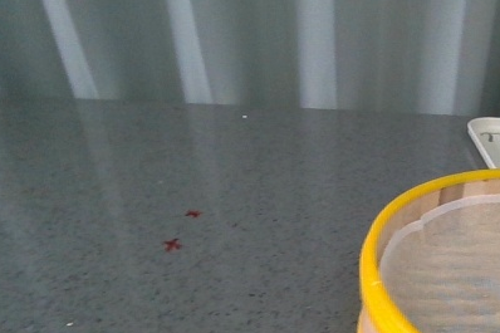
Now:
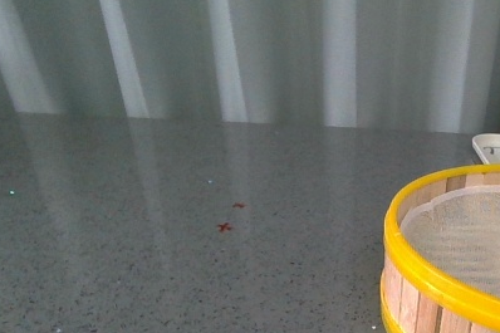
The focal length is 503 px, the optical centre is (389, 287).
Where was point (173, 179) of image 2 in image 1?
[119, 178]
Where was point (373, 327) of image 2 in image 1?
out of view
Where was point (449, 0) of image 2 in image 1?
out of view
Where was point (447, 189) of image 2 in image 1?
[441, 201]
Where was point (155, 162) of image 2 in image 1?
[100, 157]
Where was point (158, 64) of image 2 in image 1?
[106, 37]
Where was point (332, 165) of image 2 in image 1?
[307, 157]
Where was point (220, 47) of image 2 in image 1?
[176, 17]
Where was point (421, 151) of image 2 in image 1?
[410, 138]
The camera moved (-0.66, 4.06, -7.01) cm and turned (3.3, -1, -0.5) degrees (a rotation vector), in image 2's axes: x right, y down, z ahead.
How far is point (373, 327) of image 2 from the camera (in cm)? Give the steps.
Match in image 1: out of view, so can't triangulate
Depth by eye ≈ 32.0 cm
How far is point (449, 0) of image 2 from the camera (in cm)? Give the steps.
Match in image 1: out of view, so can't triangulate
Depth by eye ≈ 64.5 cm
